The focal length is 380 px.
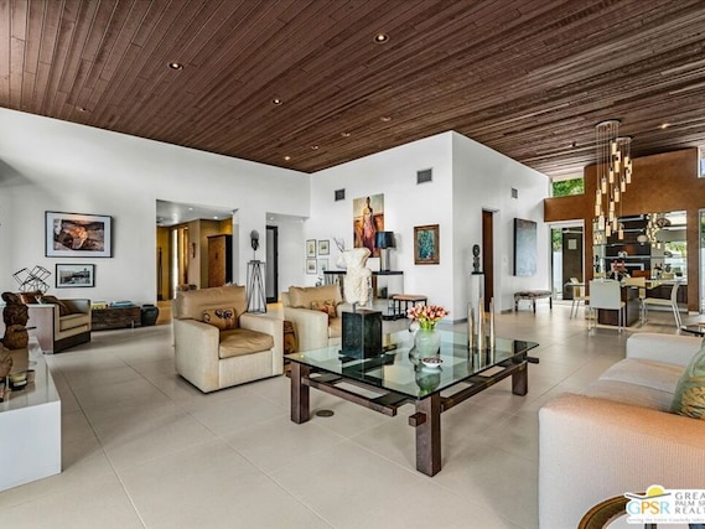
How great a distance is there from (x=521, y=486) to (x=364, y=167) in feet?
24.7

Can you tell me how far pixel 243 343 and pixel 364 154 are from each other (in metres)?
6.05

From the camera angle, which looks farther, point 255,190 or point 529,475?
point 255,190

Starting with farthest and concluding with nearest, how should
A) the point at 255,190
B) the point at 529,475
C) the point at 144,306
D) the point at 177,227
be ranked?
the point at 177,227
the point at 255,190
the point at 144,306
the point at 529,475

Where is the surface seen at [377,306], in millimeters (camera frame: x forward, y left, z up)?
(8018, -508, -883)

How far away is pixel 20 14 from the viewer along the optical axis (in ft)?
11.7

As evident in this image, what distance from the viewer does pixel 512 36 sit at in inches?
160

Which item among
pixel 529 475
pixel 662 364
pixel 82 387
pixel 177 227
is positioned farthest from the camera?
pixel 177 227

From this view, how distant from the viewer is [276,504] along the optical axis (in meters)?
1.80

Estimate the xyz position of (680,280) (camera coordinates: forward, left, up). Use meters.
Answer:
(8.86, -7.40, -0.37)

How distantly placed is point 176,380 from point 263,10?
3630 mm

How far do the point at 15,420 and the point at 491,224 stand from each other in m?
8.58

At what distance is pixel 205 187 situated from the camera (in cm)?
812

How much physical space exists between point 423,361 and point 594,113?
19.4ft

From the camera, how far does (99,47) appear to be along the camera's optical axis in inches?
163

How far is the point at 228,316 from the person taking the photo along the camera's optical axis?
4.03 meters

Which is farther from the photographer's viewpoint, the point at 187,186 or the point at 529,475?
the point at 187,186

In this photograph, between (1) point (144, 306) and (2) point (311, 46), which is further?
(1) point (144, 306)

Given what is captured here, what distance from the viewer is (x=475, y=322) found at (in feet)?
11.9

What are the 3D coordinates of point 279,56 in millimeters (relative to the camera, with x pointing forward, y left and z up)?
(4330, 837, 2367)

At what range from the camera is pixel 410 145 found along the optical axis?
777 cm

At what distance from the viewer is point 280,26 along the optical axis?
379 centimetres

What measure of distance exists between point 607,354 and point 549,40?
372cm
